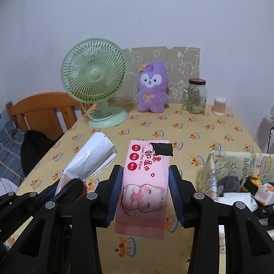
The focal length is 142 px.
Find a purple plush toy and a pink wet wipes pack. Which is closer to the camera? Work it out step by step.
Purple plush toy: pixel (152, 88), depth ≈ 56.4 cm
Pink wet wipes pack: pixel (144, 182), depth ≈ 11.2 cm
Depths: 11.2 < 56.4
Closer: pink wet wipes pack
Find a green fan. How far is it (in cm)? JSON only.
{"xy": [94, 79], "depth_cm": 38.8}
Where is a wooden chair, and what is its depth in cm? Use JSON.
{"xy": [47, 111], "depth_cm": 78.7}
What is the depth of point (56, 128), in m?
0.864
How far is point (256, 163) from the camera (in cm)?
20.3
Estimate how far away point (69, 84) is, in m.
0.385
